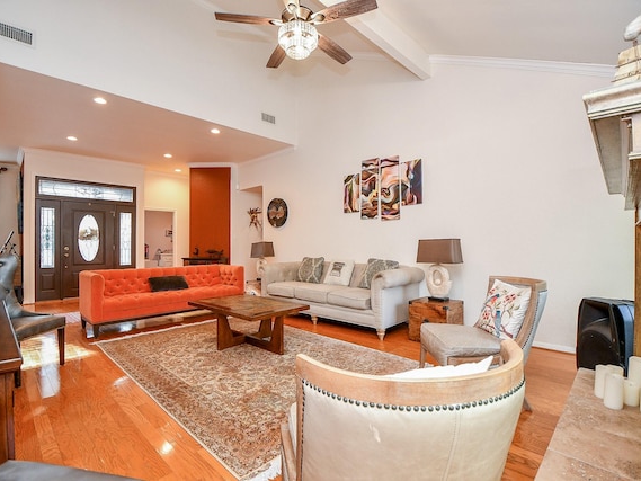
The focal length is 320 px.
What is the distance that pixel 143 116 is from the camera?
4758 mm

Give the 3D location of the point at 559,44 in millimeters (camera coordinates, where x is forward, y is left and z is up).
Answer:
(2983, -2197, 1803)

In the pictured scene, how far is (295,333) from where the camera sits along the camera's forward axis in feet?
13.1

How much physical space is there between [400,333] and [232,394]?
7.77 feet

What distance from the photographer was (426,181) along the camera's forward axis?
4.40 meters

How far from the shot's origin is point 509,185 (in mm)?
3696

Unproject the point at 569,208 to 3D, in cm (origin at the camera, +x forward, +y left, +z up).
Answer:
(331, -254, 32)

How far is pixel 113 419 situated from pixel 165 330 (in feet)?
6.84

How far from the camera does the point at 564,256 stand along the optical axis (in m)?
3.35

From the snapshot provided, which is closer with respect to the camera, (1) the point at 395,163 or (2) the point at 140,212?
(1) the point at 395,163

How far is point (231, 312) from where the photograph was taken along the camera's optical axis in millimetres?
3109

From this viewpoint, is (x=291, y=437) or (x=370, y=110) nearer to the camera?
(x=291, y=437)

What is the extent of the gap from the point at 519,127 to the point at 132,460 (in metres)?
4.44

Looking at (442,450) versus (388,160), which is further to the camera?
(388,160)

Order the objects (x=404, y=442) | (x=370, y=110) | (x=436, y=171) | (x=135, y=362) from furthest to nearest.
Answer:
(x=370, y=110)
(x=436, y=171)
(x=135, y=362)
(x=404, y=442)

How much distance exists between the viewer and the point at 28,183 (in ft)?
20.3

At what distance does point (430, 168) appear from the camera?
14.3 feet

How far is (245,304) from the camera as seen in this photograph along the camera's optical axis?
11.2 feet

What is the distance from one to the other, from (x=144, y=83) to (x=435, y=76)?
3.84 metres

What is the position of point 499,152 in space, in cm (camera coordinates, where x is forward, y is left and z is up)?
(377, -208, 102)

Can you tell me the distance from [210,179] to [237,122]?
8.58 feet

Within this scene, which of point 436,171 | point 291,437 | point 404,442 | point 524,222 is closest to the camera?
point 404,442

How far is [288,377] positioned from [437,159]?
129 inches
